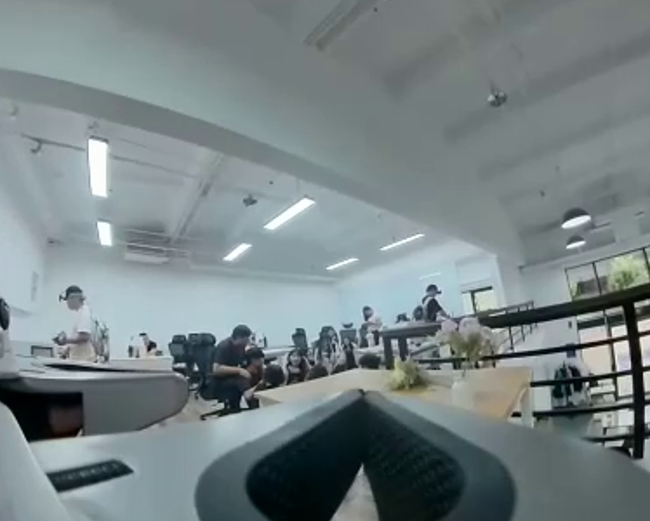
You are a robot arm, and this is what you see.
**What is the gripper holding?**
Nothing

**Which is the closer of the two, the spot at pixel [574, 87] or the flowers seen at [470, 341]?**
flowers seen at [470, 341]

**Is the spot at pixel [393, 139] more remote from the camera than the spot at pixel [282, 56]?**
yep

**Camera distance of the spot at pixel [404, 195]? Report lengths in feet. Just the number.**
7.5

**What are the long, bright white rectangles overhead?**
They are ceiling lights.

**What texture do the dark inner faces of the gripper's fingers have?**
They have a fine, bumpy, grid-like texture.

